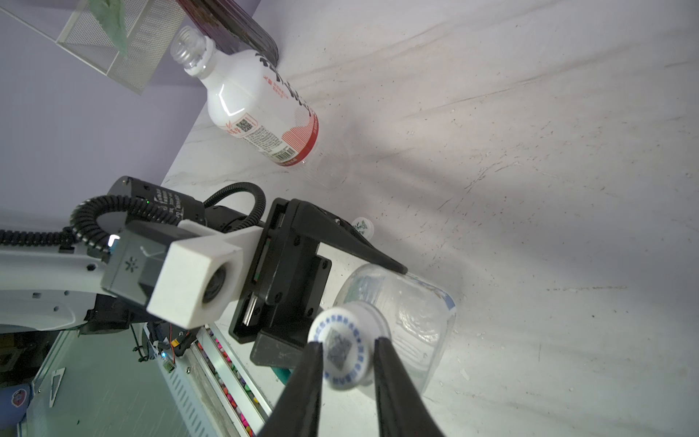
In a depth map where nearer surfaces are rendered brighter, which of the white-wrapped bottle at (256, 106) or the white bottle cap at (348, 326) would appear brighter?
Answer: The white bottle cap
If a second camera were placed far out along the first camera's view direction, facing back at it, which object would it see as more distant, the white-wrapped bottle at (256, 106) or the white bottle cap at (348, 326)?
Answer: The white bottle cap
